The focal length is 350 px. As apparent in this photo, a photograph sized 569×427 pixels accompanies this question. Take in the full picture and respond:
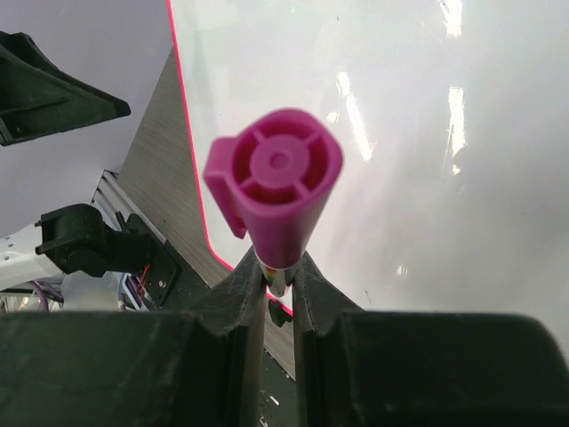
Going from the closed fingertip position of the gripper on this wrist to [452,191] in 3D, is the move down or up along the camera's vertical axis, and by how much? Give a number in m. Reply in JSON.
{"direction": "up", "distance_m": 0.028}

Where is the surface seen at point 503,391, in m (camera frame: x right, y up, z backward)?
(0.019, -0.016, -0.030)

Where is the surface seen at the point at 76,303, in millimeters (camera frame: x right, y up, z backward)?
(-436, -189, -720)

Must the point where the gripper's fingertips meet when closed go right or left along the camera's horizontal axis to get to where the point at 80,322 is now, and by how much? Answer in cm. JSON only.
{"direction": "left", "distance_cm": 1.7}

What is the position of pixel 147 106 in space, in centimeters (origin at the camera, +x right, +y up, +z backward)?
(-30.1, 23.2, -75.2)

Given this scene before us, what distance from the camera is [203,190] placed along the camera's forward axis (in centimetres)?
38.5

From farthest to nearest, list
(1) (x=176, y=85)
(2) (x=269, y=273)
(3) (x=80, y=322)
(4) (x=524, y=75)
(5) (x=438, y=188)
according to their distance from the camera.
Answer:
1. (1) (x=176, y=85)
2. (5) (x=438, y=188)
3. (4) (x=524, y=75)
4. (2) (x=269, y=273)
5. (3) (x=80, y=322)

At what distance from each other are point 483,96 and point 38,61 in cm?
39.1

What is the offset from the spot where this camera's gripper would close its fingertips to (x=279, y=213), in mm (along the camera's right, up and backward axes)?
(2, 18, 95)

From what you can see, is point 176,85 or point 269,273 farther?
point 176,85

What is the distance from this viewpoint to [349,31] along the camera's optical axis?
0.177 m

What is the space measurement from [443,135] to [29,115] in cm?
30.8

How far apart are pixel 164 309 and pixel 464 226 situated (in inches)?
17.26

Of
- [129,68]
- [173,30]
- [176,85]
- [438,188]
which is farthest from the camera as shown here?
[129,68]

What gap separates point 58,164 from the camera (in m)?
0.698

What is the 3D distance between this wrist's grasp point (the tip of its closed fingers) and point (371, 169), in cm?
8.5

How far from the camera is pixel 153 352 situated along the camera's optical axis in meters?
0.032

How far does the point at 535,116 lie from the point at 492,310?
0.096 metres

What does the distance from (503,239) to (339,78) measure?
11.7 cm

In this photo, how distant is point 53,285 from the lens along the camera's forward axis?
2.527 ft

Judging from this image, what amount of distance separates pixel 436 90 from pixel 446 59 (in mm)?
14

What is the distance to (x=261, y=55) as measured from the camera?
22.3 cm

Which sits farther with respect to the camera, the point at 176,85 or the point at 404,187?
the point at 176,85

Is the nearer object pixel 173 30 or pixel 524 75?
pixel 524 75

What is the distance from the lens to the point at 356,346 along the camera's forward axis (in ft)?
0.111

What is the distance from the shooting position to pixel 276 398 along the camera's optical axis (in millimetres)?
348

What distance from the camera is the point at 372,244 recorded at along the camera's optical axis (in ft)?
0.726
